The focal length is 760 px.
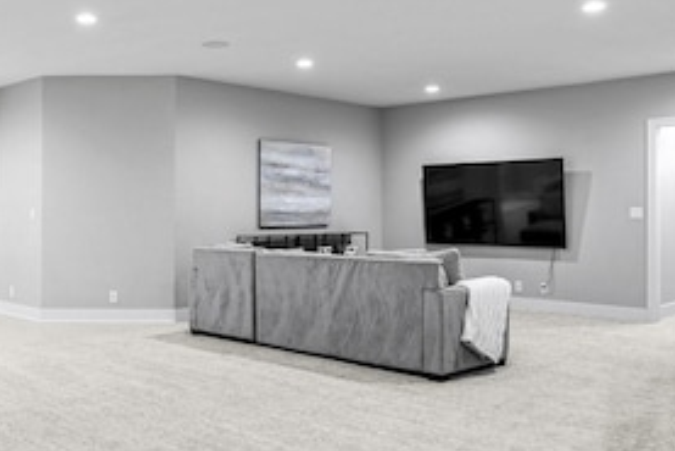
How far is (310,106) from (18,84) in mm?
3492

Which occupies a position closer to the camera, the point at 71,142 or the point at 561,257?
the point at 71,142

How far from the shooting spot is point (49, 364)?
5442 millimetres

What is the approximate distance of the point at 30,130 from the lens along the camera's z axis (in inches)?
302

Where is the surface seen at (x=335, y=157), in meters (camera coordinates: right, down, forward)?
(-0.08, -0.87, 9.79)

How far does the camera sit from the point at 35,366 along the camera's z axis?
535 centimetres

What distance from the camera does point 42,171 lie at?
7.52m

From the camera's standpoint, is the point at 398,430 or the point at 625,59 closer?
the point at 398,430

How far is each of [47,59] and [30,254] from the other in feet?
7.21

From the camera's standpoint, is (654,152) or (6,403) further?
(654,152)

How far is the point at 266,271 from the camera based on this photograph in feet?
20.6

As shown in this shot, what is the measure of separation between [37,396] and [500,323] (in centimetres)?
326

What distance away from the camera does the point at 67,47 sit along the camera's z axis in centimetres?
625

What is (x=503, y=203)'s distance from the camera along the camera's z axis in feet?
30.8

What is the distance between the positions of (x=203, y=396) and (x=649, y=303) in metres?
5.52

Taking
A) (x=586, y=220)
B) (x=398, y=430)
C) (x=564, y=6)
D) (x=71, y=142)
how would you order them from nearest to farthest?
(x=398, y=430), (x=564, y=6), (x=71, y=142), (x=586, y=220)

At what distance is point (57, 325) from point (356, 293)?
3325 millimetres

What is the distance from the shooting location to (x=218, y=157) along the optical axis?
8163 millimetres

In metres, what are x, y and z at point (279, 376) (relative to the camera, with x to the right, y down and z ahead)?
(-0.42, 1.03, 5.26)

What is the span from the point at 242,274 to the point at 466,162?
13.9 feet

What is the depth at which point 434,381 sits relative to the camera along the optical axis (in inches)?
206

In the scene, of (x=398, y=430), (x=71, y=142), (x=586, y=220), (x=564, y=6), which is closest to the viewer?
(x=398, y=430)

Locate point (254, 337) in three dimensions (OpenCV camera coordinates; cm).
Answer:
(-72, 94, 642)
